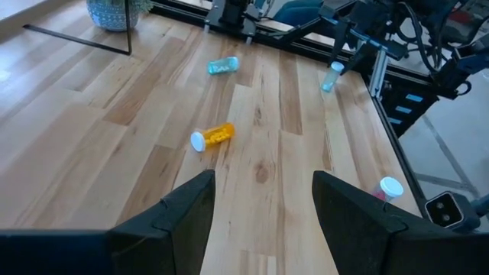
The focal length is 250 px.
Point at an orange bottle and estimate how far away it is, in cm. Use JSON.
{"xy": [206, 138], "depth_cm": 34.8}
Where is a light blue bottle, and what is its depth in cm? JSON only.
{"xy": [226, 65], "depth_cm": 49.6}
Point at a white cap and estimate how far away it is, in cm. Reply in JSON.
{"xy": [391, 186], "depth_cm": 30.8}
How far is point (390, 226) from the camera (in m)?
0.062
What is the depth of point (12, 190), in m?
0.255
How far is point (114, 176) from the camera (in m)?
0.294
